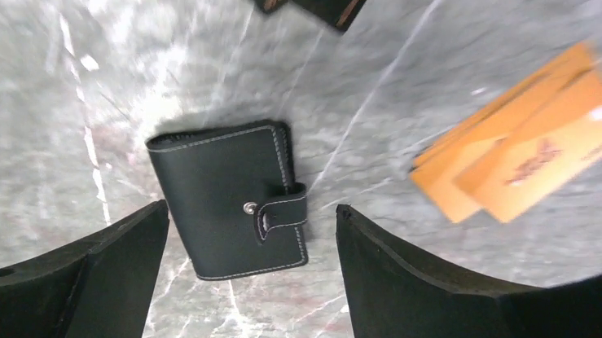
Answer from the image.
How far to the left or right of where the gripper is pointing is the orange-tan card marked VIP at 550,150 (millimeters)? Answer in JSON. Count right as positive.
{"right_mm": 169}
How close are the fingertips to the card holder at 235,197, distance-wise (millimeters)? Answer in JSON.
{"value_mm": 53}
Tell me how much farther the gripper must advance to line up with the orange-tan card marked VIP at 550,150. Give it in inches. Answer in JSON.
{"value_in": 2.1}
